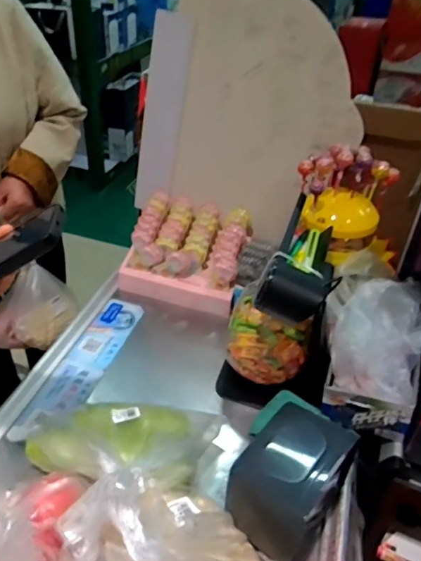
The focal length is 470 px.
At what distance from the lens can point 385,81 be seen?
7.595 ft

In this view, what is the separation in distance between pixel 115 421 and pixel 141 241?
39.1 centimetres

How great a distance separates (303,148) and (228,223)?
0.21 metres

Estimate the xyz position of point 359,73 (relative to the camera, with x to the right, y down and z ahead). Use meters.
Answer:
(0.768, -1.066, 2.376)

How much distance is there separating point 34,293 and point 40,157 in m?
0.30

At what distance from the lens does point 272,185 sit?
3.164ft

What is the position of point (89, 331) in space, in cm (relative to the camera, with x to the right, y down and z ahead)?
(-22.7, 9.6, 87.3)

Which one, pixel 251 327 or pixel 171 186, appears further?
pixel 171 186

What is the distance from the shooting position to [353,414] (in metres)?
0.70

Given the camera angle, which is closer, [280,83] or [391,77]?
[280,83]

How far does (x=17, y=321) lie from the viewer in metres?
1.04

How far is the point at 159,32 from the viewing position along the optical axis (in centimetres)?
85.2

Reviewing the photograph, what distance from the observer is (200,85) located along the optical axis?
0.91m

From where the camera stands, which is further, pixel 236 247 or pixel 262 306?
pixel 236 247

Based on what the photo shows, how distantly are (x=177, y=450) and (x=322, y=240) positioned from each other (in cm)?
37.5

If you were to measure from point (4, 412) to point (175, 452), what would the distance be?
0.951ft

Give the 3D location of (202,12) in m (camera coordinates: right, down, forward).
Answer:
(-0.014, -0.488, 0.820)

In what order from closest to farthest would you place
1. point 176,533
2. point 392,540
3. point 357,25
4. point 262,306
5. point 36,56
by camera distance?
1. point 176,533
2. point 262,306
3. point 392,540
4. point 36,56
5. point 357,25

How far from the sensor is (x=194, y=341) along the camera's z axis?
2.957 feet

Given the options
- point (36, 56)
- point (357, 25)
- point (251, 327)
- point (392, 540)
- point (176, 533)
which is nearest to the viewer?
point (176, 533)

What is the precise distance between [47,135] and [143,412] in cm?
63.8

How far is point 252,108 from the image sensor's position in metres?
0.90

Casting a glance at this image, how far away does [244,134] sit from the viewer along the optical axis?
934 millimetres
